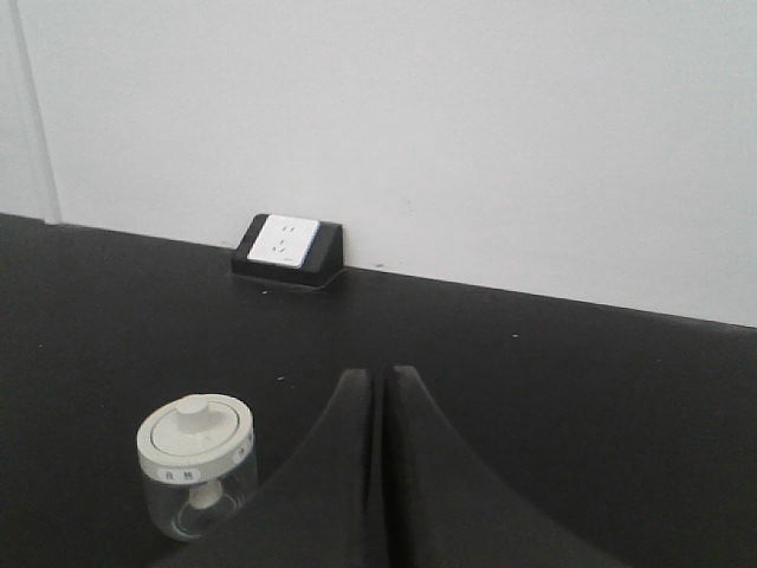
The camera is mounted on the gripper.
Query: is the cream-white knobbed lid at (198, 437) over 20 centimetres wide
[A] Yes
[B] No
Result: B
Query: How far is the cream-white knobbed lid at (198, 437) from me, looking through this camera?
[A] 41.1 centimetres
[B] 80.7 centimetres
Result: A
